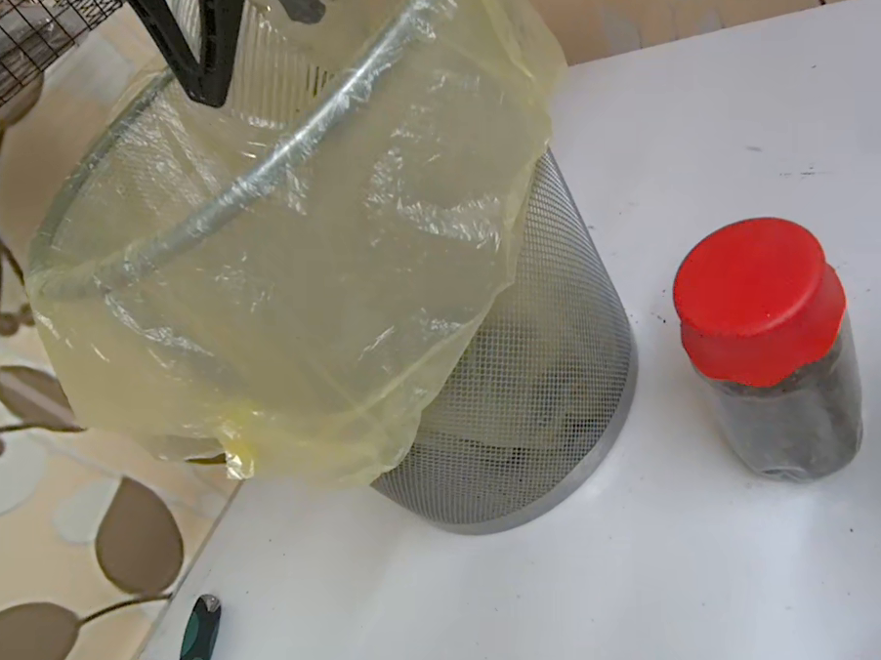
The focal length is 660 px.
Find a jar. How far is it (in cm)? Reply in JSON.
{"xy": [761, 306], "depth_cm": 27.1}
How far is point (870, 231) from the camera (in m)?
0.42
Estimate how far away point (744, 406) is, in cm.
30.0
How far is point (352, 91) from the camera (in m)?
0.23
